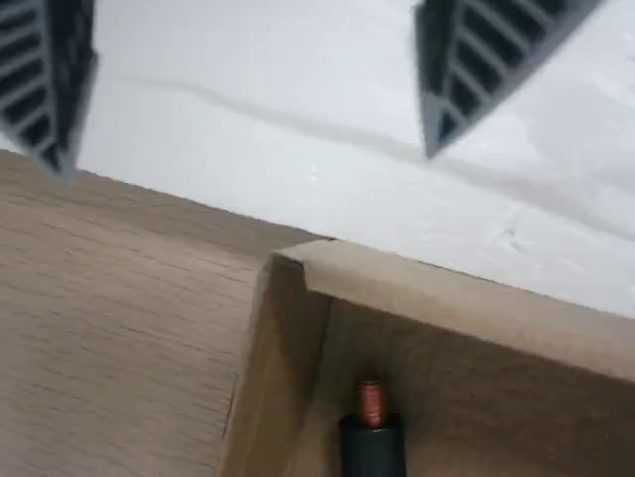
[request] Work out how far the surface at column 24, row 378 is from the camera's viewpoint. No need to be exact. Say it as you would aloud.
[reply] twenty-two centimetres
